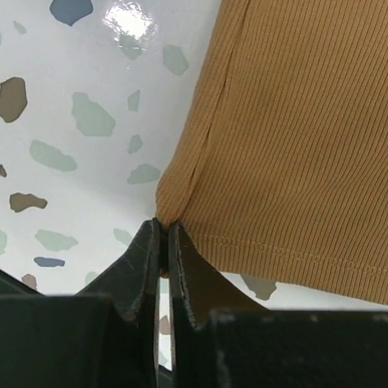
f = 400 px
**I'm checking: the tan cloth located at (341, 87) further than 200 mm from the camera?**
No

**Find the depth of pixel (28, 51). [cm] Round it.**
About 14 cm

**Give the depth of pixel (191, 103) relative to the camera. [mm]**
About 140 mm

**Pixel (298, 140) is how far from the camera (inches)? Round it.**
About 6 in

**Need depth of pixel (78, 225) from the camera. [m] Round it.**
About 0.17 m

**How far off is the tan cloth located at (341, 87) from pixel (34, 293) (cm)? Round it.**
About 17 cm

